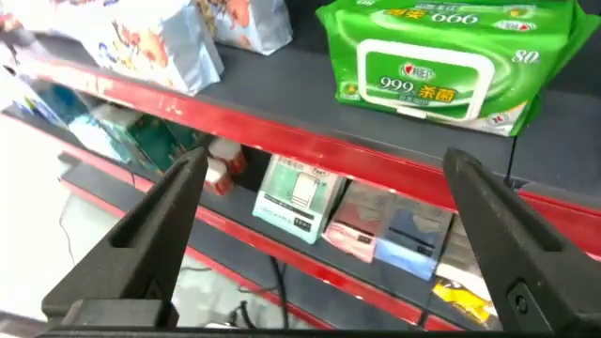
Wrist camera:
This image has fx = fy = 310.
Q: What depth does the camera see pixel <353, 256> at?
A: 0.672 m from the camera.
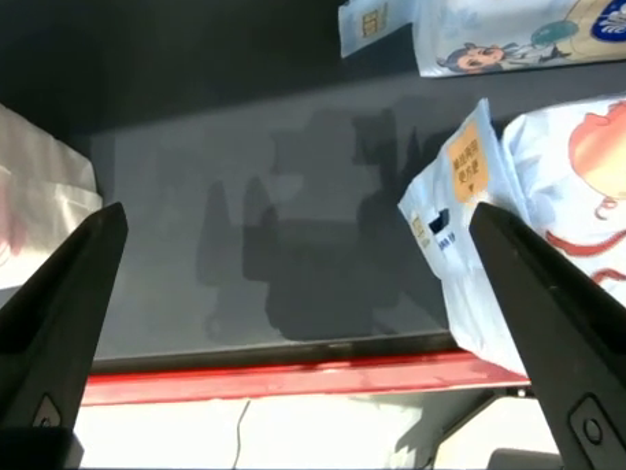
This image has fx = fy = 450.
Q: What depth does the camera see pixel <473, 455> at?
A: 0.871 m from the camera.
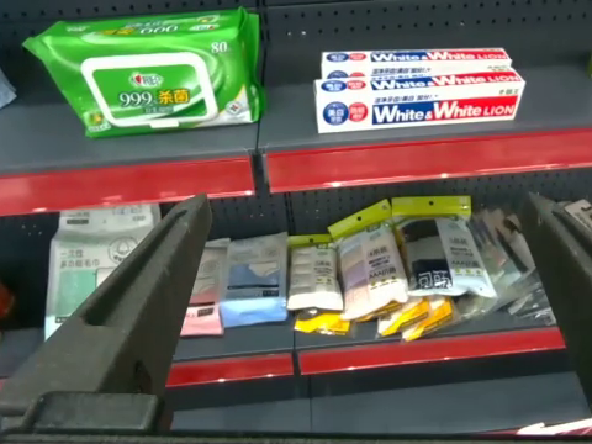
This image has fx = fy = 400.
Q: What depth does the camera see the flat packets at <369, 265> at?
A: 0.737 m from the camera.
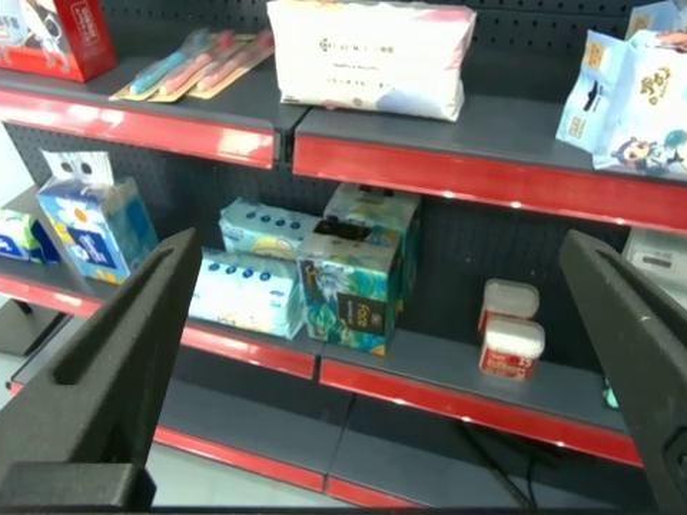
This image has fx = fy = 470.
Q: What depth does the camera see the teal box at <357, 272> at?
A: 0.631 m from the camera.
